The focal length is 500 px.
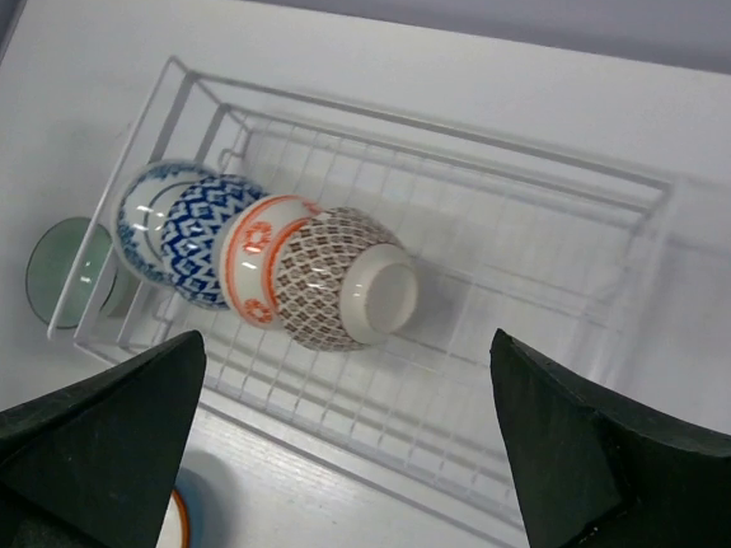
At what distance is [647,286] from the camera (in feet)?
1.367

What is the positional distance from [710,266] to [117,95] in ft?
2.126

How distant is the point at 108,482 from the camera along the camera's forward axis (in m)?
0.095

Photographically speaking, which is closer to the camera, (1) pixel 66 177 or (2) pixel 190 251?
(2) pixel 190 251

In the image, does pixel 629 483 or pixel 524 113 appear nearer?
pixel 629 483

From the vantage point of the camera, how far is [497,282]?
1.472 ft

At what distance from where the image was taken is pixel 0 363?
571 mm

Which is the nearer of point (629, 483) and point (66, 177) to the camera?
point (629, 483)

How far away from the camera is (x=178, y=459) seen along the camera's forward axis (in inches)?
5.13

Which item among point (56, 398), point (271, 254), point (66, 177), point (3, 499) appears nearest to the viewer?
point (3, 499)

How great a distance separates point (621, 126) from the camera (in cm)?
44.7

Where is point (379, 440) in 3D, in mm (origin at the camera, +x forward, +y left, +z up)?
(445, -12, -149)

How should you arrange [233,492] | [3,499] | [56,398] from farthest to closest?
[233,492], [56,398], [3,499]

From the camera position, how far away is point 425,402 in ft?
1.459

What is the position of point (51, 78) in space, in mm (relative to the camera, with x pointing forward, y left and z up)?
(633, 401, 250)

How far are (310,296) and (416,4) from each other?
336 millimetres

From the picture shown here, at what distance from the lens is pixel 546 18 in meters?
0.458

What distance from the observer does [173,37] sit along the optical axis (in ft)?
1.952

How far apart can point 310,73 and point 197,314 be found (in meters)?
0.283

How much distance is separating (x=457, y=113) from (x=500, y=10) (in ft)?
0.328

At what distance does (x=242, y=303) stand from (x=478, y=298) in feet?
0.685

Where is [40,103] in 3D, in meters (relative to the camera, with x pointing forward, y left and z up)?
(0.630, 0.414, 0.217)

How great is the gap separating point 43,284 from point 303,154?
11.90 inches
